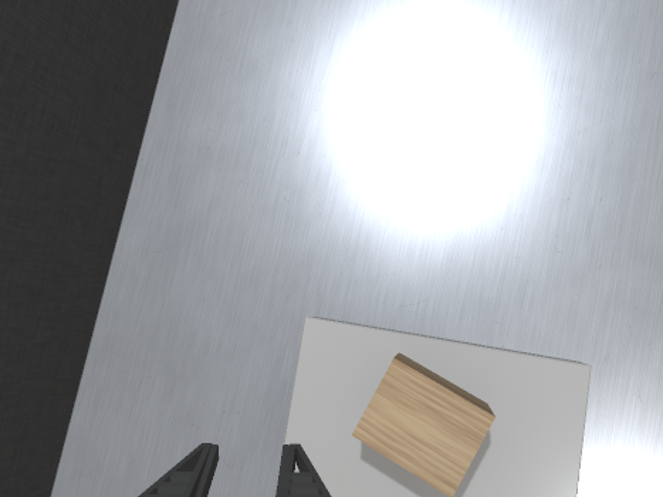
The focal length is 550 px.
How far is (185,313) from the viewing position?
0.34 metres

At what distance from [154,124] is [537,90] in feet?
0.79

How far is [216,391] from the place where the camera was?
0.33 meters

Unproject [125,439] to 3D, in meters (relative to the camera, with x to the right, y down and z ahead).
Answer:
(-0.125, 0.116, 0.336)

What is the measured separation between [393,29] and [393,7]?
14mm

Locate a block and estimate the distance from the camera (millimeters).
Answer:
[425, 423], 242 millimeters

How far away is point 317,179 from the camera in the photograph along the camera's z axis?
1.093 feet

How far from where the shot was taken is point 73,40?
2.248 ft

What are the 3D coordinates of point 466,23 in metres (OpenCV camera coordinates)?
(0.081, -0.136, 0.328)

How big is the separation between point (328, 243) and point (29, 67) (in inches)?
19.73

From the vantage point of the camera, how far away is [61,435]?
823mm

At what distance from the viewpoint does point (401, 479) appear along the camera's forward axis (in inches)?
10.90

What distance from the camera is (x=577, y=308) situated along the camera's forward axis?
0.973ft

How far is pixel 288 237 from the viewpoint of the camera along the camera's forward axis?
332mm

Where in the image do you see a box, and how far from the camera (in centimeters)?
(506, 473), 26.8 centimeters
